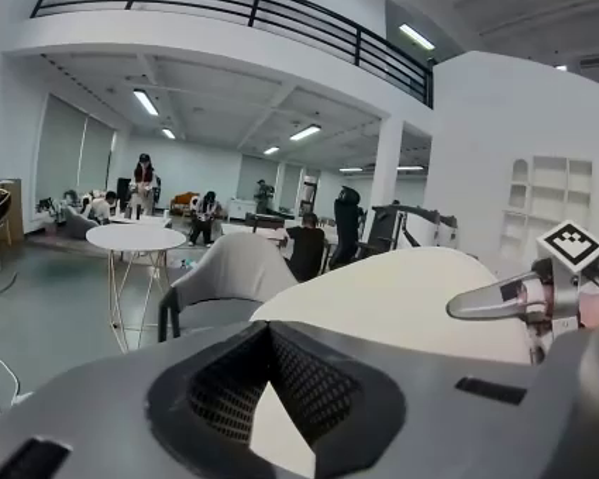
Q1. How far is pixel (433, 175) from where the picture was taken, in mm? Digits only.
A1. 3073

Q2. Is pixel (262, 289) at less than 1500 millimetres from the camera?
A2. Yep

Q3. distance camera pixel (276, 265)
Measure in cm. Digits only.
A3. 83.6

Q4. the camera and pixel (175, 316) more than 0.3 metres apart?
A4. Yep

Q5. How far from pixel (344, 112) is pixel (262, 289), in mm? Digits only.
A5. 3638

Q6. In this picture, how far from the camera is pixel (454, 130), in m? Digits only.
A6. 2.685

